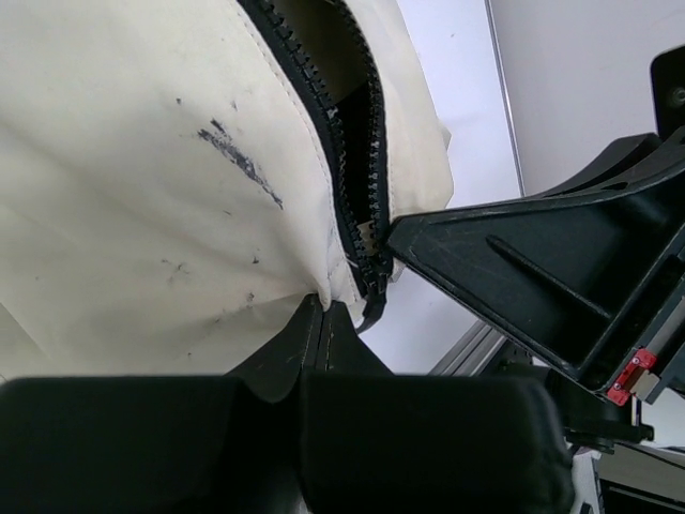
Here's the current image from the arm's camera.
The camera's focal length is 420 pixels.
Prompt: Which of the point at (304, 350) and the point at (569, 369) is at the front, depth-wise?
Response: The point at (304, 350)

Prompt: Report the depth value at the zipper seen at (333, 142).
Response: Approximately 127 mm

Prompt: I want to know how far the point at (264, 71) is from the camera.
Response: Approximately 108 mm

Prompt: Which is nearer to us in this shot, the point at (558, 310) or the point at (56, 87)?
Response: The point at (56, 87)

Prompt: What's the range from the camera to the point at (518, 29)?
Response: Approximately 612 mm

Prompt: How far is the point at (264, 142) from where the picture was taken?
Response: Approximately 115 mm

Prompt: How much distance lies between the point at (558, 310) and the zipper seen at (333, 142), point to point?
Response: Approximately 98 mm

